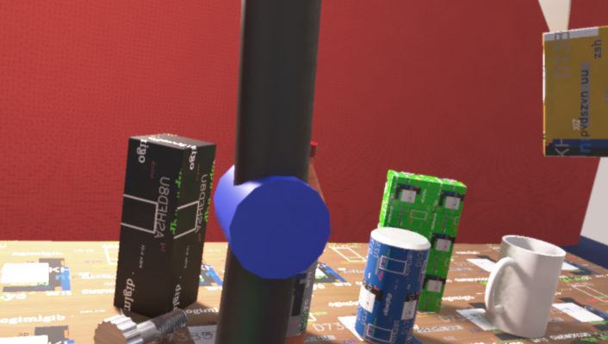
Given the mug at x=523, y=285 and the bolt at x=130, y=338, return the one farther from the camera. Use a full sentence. In terms of distance to the camera, between the mug at x=523, y=285 and the bolt at x=130, y=338 the larger belongs to the mug.
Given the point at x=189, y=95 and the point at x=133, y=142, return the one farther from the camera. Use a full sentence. In terms of distance to the camera, between the point at x=189, y=95 and the point at x=133, y=142 the larger belongs to the point at x=189, y=95.
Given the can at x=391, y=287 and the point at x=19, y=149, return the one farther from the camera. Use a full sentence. In terms of distance to the camera, between the can at x=391, y=287 and the point at x=19, y=149 the larger belongs to the point at x=19, y=149.
